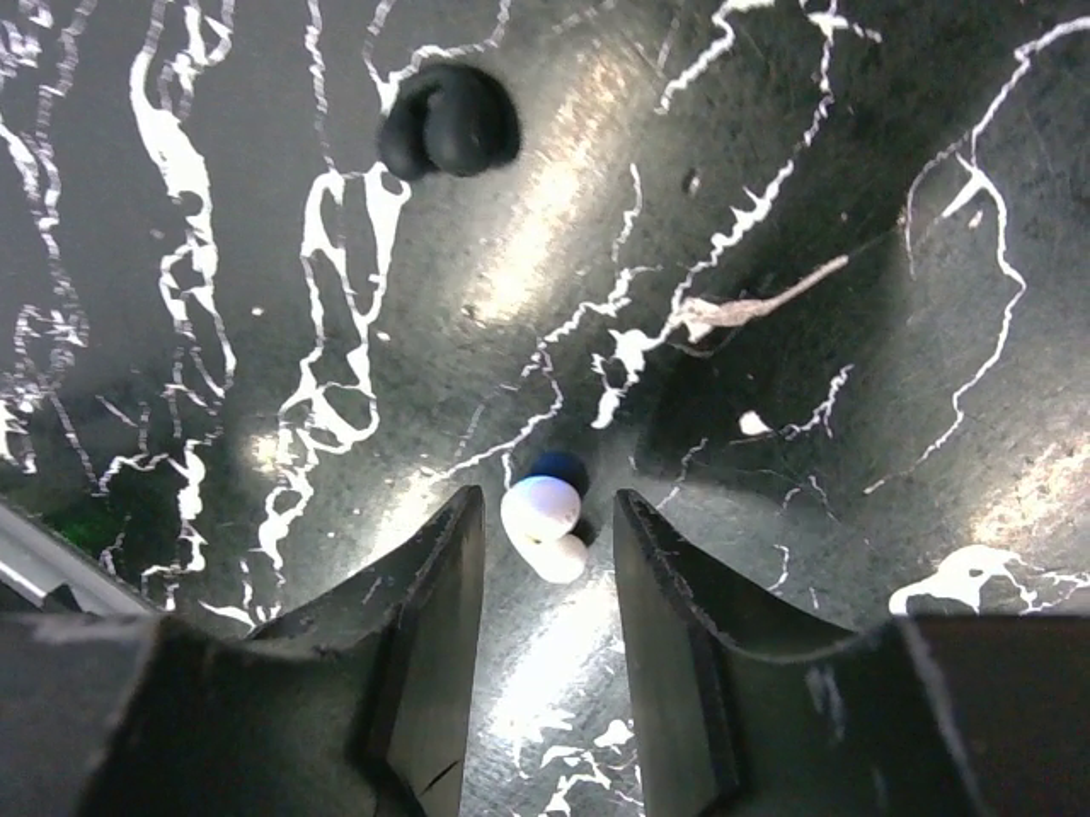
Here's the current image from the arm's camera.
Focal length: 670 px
width of the earbud at pixel <448, 123>?
=> 2.5 centimetres.
